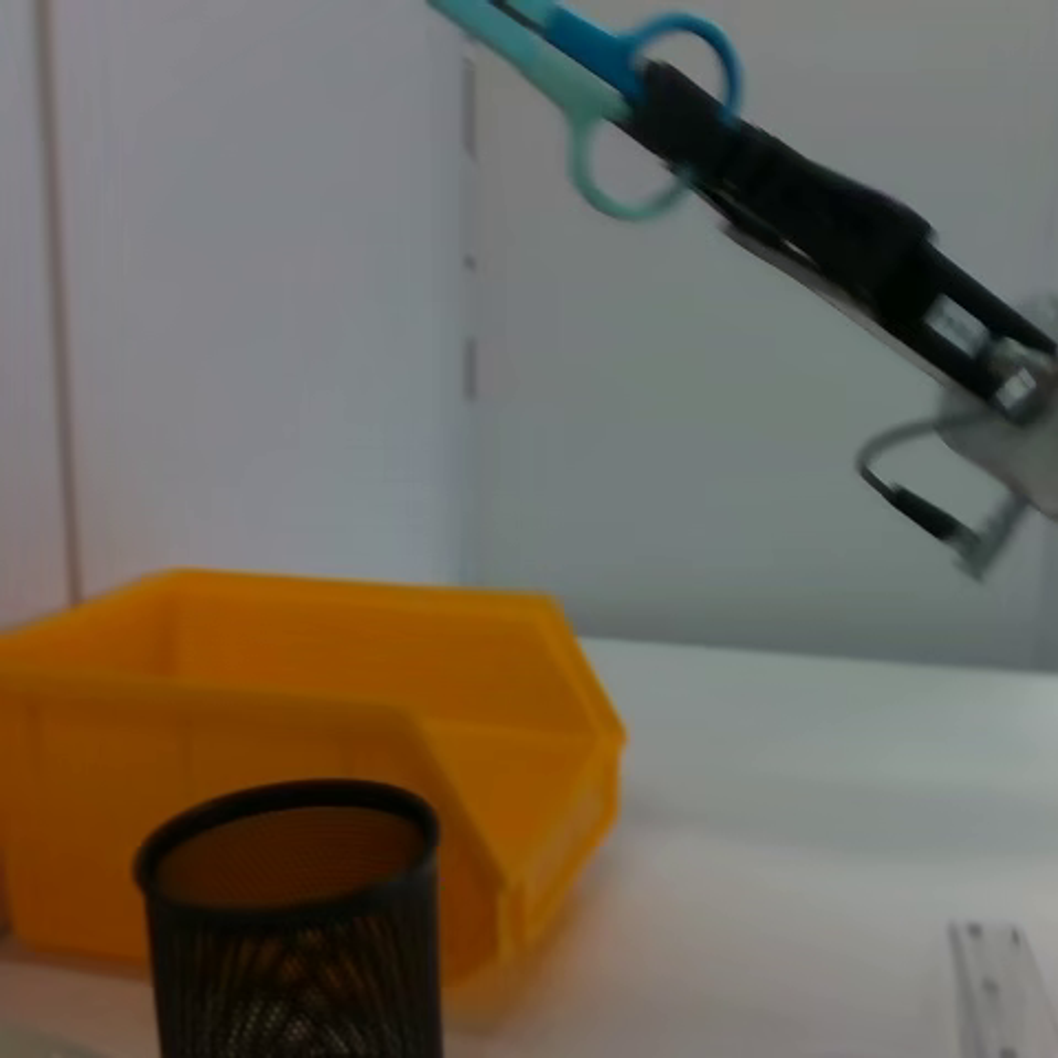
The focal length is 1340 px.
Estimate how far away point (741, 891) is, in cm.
57.1
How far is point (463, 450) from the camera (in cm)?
95.4
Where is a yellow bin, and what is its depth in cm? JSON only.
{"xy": [289, 730], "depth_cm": 45.8}
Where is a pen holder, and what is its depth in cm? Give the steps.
Location: (298, 929)
Edges: (145, 923), (438, 916)
Size in the image = √((438 - 145)² + (923 - 916)²) = 293 px
True size ≈ 7.7 cm
Distance = focal length · true size / size in the image = 1340 · 7.7 / 293 = 35.2 cm
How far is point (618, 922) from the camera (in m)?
0.545
